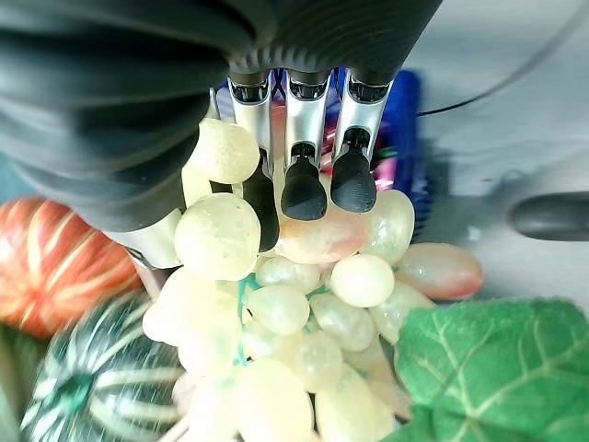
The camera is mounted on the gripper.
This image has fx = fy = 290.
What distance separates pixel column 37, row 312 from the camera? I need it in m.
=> 0.411 m
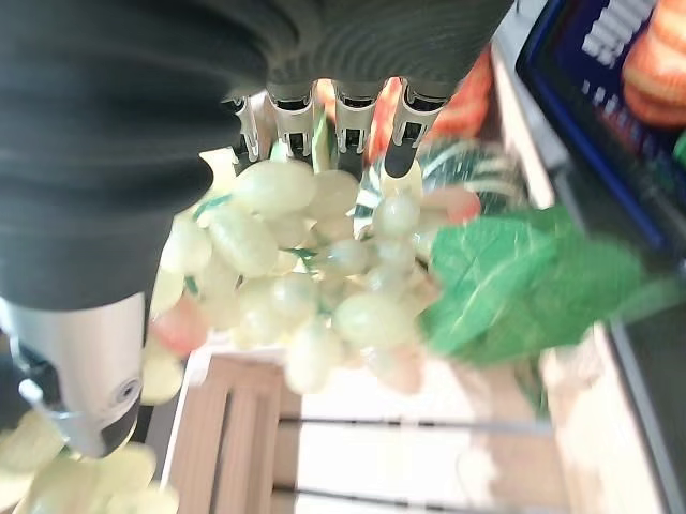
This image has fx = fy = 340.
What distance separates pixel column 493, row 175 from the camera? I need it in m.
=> 0.347 m
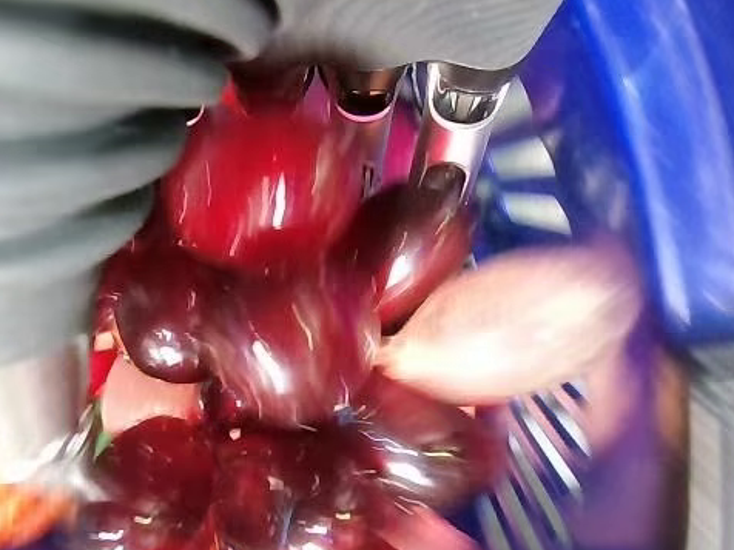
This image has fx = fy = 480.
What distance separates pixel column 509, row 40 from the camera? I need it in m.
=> 0.087 m
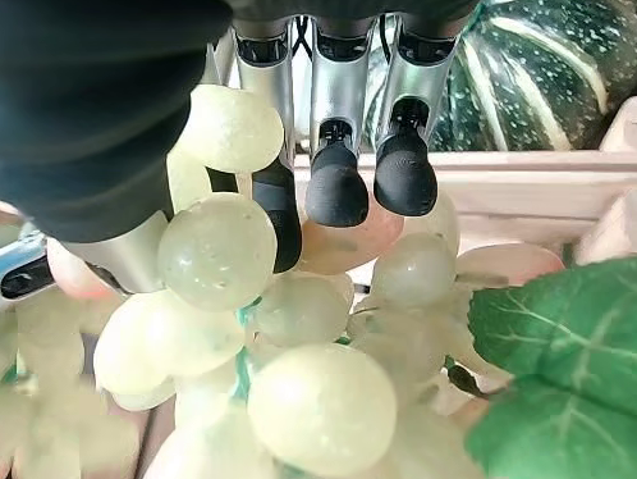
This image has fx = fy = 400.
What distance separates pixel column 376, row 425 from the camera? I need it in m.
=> 0.090 m
